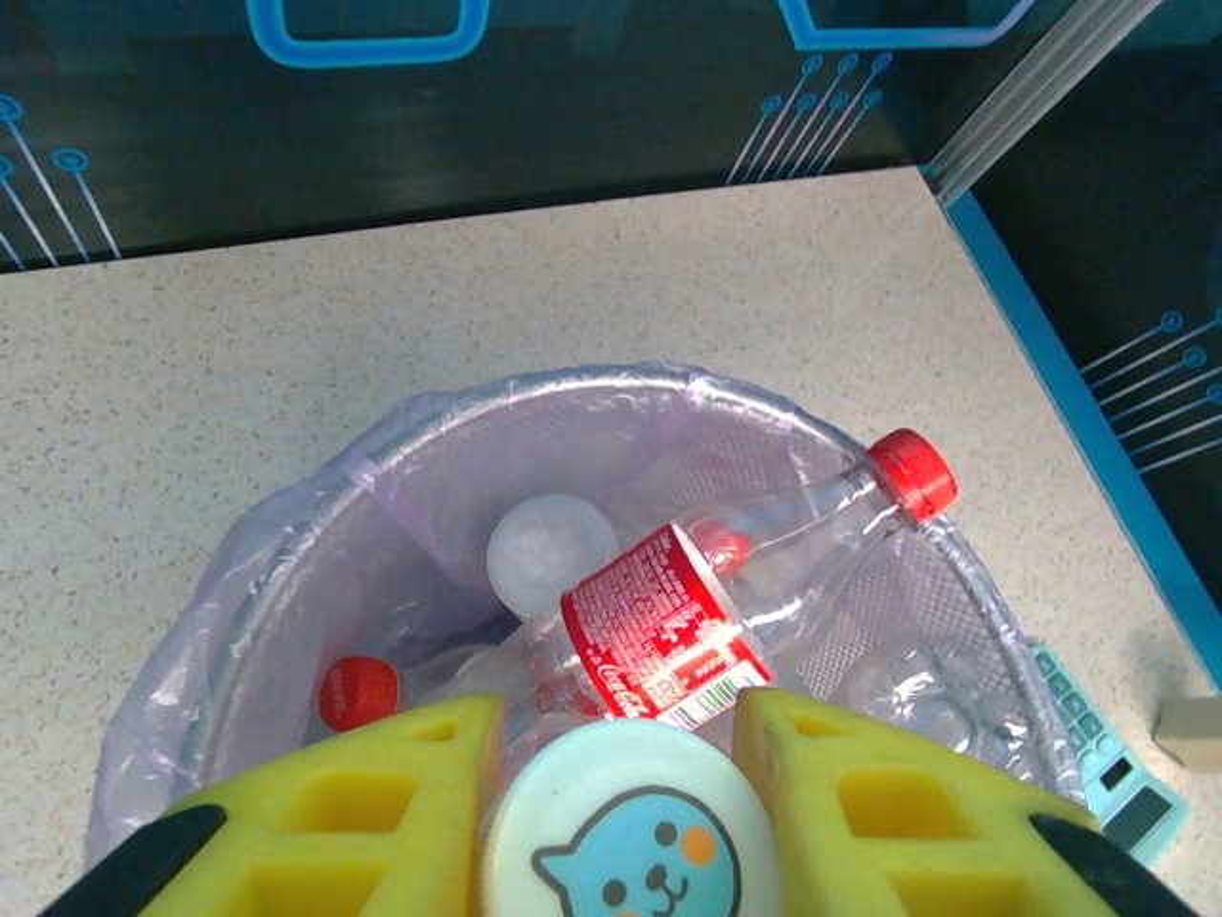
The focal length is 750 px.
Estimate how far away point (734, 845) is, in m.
0.068
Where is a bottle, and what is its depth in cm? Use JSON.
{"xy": [711, 610], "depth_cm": 22.5}
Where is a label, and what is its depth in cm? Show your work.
Position in the image: (655, 631)
Edge pixels: (613, 562), (709, 718)
Size in the image = sqrt((709 - 613)^2 + (718 - 562)^2) = 183 px
True size ≈ 5.8 cm
Distance = focal length * true size / size in the image = 750 * 5.8 / 183 = 23.8 cm
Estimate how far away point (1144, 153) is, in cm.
63.8
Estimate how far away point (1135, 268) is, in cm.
66.7
